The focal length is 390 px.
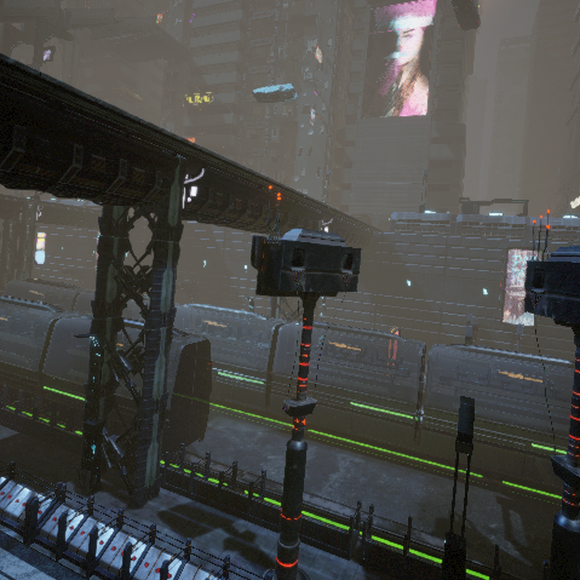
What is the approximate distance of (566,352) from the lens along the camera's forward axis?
30610mm

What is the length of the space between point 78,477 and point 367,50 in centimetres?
5410

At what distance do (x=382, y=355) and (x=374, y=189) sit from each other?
2168 centimetres

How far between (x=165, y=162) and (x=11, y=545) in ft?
39.1

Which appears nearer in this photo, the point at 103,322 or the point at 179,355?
the point at 103,322

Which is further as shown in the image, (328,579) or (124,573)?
(328,579)

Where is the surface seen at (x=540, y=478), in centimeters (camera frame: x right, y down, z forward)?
(1107, 824, 1713)

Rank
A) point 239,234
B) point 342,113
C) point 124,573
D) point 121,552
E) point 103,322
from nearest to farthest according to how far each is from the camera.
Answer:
point 124,573, point 121,552, point 103,322, point 239,234, point 342,113

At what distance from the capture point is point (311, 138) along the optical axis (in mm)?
52572

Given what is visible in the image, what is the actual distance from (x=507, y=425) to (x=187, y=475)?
13686 mm

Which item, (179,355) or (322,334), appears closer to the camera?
(179,355)

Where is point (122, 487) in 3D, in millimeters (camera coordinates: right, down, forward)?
(-6010, 7080, 15203)

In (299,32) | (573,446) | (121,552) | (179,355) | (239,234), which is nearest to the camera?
(573,446)

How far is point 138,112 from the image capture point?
2791 inches

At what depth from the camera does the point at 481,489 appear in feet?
59.8

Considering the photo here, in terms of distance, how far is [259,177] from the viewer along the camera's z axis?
16045mm

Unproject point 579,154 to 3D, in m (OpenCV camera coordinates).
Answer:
(41.52, -19.49, 51.46)

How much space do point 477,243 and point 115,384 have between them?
29990mm

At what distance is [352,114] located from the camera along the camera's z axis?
51328 mm

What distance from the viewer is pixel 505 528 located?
1565cm

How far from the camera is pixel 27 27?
4349 cm

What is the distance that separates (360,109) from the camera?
157 ft

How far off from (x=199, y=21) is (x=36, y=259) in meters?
42.5
